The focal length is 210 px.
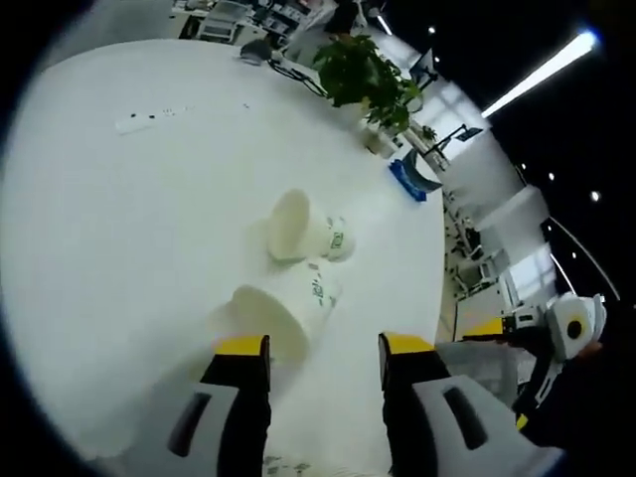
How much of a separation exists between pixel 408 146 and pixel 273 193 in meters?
1.471

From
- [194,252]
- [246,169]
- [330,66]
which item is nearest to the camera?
[194,252]

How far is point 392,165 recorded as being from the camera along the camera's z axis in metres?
0.670

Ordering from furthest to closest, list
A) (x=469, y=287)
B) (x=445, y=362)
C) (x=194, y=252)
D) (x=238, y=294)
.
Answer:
1. (x=469, y=287)
2. (x=445, y=362)
3. (x=194, y=252)
4. (x=238, y=294)

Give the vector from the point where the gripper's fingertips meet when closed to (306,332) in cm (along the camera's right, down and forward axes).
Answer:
(-0.8, 1.2, 0.5)

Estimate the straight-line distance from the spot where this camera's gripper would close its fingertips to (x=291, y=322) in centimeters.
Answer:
2.0

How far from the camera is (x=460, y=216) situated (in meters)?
3.609

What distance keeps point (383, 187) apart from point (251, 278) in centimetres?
44.5

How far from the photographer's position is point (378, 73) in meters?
0.422

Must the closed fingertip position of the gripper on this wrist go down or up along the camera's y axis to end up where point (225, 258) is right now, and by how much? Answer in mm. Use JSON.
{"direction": "up", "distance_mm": 30}

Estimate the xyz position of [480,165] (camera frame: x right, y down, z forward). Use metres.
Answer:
(3.651, -1.684, 3.672)

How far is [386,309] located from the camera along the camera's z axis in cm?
29.8

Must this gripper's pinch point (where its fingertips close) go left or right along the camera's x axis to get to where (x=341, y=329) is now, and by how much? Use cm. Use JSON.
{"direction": "right", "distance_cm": 2.4}

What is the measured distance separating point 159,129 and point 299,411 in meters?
0.381

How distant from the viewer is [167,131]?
0.205 metres

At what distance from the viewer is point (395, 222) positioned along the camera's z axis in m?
0.470

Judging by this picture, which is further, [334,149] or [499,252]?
[499,252]

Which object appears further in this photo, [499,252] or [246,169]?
[499,252]

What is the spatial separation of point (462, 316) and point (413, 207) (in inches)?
98.24

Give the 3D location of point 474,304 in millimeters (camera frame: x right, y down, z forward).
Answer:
(2002, 881, 2160)

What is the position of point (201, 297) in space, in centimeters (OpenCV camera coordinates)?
(-10.7, 5.2, 15.7)

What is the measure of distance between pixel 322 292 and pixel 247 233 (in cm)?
11.0

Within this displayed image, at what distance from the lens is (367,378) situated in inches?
8.44

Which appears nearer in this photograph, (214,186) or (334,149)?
(214,186)

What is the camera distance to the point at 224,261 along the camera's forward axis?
18.8 centimetres

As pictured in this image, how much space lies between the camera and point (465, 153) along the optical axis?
3.809m

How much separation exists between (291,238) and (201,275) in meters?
0.093
